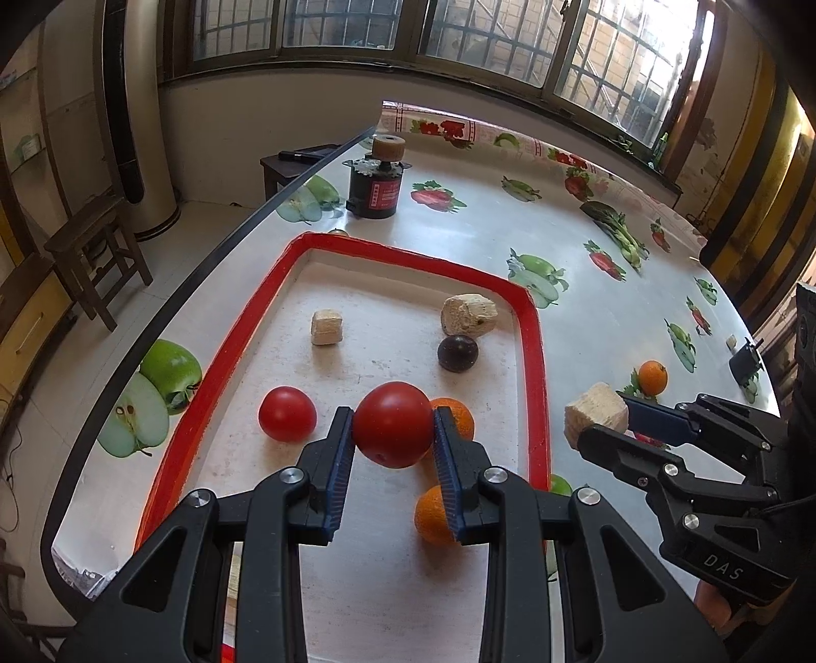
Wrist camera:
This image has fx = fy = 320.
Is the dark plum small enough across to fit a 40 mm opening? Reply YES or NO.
YES.

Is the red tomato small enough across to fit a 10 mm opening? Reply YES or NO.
NO.

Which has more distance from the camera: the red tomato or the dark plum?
The dark plum.

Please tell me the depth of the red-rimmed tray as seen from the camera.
214 mm.

